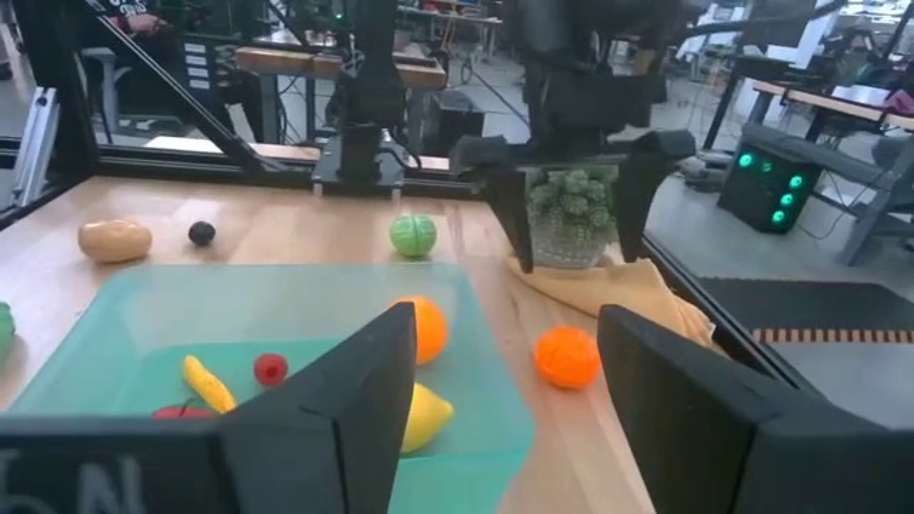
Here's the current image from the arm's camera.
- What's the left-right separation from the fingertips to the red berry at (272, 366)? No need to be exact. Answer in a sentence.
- With respect to the gripper tips, the lateral displacement of the red berry at (272, 366) is 0.14 m left.
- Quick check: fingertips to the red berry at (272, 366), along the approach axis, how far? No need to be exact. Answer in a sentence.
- Measured along the approach axis, the fingertips are short of the red berry at (272, 366) by 0.18 m.
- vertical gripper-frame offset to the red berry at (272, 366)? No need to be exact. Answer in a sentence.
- In the wrist view, the vertical jog that puts the tool tip in line with the red berry at (272, 366) is 0.13 m down.
